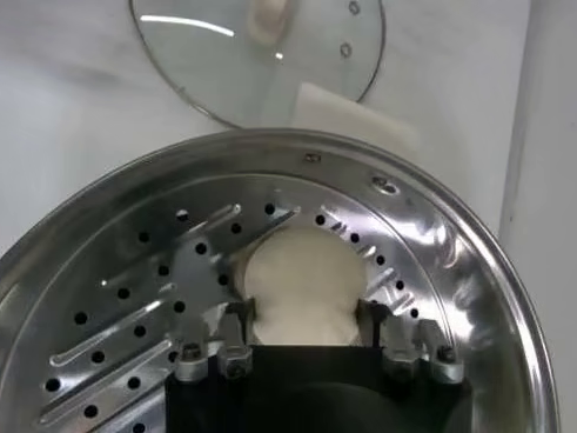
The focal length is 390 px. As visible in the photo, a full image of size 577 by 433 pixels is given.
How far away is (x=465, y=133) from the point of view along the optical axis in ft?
1.583

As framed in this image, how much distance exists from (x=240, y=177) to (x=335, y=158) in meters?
0.070

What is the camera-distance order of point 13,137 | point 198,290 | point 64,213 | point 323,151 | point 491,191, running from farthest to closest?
point 491,191 → point 13,137 → point 198,290 → point 323,151 → point 64,213

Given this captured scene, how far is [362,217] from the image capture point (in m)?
0.247

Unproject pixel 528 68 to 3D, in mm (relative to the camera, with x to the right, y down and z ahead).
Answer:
(327, -201, 522)

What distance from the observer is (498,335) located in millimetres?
215

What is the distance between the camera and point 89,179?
347mm

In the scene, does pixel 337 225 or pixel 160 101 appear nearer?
pixel 337 225

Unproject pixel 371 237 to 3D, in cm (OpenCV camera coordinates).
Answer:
(5.5, 1.3, 25.2)

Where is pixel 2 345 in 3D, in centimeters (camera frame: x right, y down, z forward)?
(-12.8, 5.8, 17.0)

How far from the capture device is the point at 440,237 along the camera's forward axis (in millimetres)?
216

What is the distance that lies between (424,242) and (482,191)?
30.8 cm

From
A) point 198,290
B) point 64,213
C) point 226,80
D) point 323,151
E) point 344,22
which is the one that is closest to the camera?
point 64,213

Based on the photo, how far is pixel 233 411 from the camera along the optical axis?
12.6 centimetres

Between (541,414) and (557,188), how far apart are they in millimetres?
343

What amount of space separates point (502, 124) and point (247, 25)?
13.67 inches

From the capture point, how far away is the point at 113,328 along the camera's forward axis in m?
0.216

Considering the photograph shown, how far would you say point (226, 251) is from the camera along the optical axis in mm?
253

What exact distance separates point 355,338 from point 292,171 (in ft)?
0.338

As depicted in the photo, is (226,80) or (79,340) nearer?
(79,340)

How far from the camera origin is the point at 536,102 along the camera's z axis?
0.504 metres

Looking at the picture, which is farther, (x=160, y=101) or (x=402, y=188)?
(x=160, y=101)

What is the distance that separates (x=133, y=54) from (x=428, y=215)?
31.8 cm
